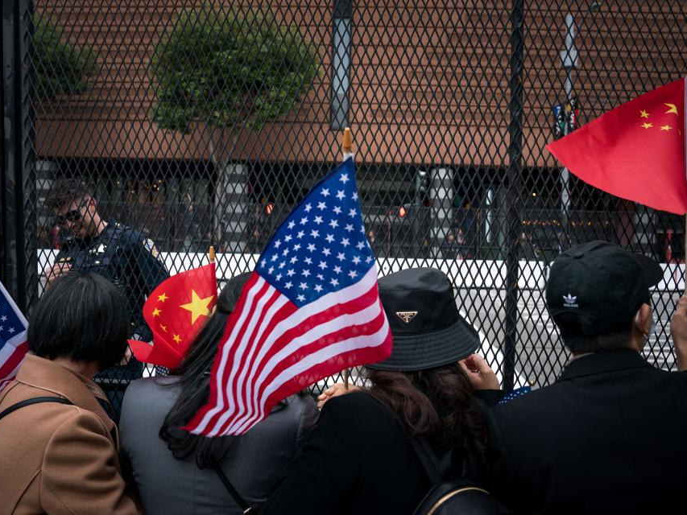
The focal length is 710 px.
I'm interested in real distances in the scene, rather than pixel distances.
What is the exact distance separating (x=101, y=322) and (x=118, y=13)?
1908mm

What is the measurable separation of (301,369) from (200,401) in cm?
32

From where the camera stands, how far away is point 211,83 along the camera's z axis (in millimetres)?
3213

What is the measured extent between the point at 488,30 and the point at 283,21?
0.96 meters

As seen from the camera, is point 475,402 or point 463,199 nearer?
point 475,402

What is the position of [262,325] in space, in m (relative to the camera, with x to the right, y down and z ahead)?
(-0.22, 0.18, 1.89)

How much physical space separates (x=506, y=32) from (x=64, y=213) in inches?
85.9

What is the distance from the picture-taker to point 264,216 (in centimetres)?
323

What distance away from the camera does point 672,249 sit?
3117 mm

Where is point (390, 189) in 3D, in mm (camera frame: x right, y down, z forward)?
(208, -303, 3150)

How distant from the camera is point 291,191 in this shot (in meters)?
3.16

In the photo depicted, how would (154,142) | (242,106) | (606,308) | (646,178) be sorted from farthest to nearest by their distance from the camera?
(154,142) → (242,106) → (646,178) → (606,308)

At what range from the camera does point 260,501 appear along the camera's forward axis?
6.41ft

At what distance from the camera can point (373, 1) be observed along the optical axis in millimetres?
3386

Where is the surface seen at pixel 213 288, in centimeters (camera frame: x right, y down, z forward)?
(-53, 13, 289)

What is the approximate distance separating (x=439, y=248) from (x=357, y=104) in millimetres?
745

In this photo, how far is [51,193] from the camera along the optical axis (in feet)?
10.9

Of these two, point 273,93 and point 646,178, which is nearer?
point 646,178

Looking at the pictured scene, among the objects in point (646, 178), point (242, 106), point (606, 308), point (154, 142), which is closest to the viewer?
point (606, 308)

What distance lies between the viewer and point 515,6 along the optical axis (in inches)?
117

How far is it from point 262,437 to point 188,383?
10.9 inches

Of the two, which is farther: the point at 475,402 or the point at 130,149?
the point at 130,149

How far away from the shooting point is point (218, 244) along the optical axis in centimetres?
329
